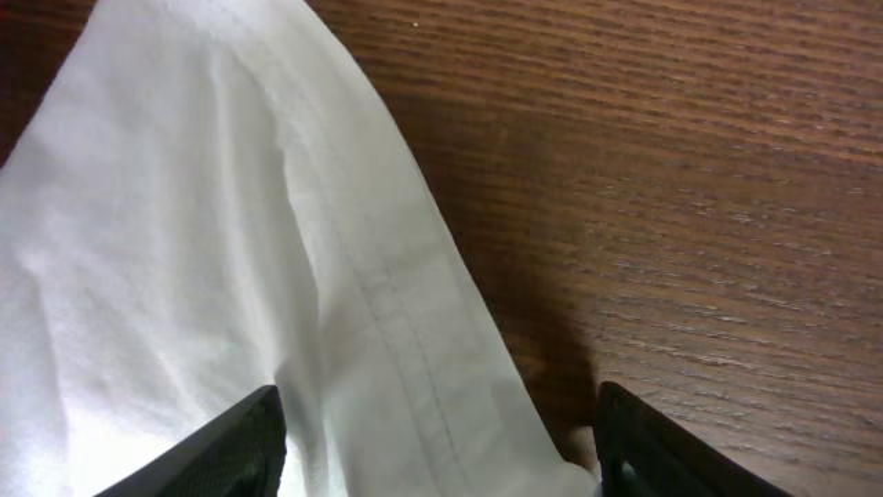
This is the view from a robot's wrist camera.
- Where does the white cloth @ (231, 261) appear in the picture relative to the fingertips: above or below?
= above
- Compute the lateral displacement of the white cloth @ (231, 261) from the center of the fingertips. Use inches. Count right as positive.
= -1.9
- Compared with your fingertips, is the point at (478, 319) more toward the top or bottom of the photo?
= top
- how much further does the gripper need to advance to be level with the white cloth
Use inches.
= 0.7
